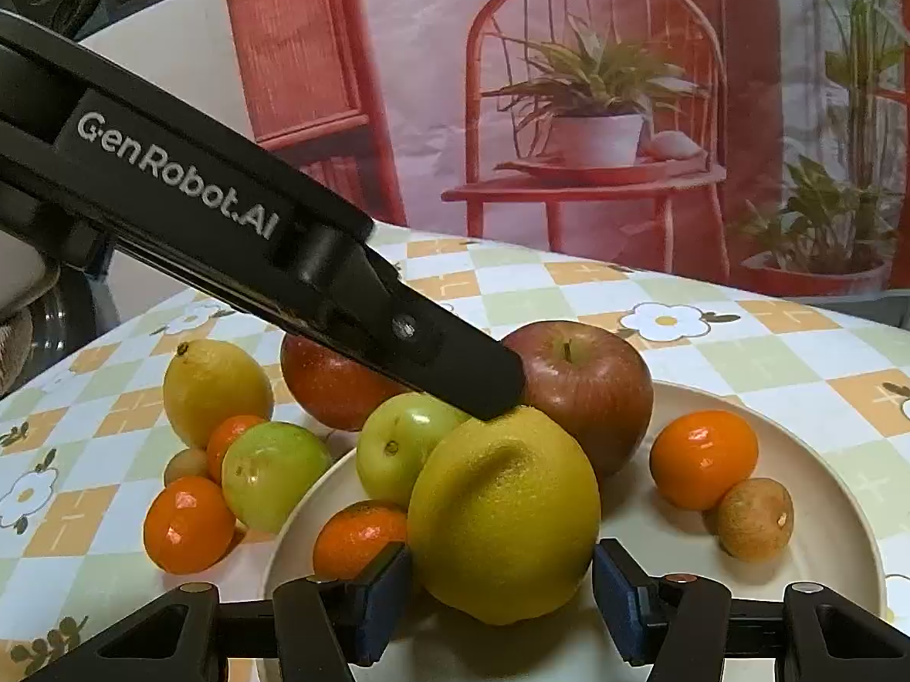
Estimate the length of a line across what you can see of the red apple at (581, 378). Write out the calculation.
True size ≈ 5.9 cm
Edge pixels: (528, 324), (641, 439)
Size in the image = √((641 - 528)² + (439 - 324)²) = 161 px
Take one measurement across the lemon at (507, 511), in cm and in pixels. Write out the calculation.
True size ≈ 5.1 cm
Edge pixels: (461, 610), (550, 420)
Size in the image = √((550 - 461)² + (610 - 420)²) = 210 px
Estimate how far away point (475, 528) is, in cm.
12.6
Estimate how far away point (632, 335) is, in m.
0.33
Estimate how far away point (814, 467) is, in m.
0.18
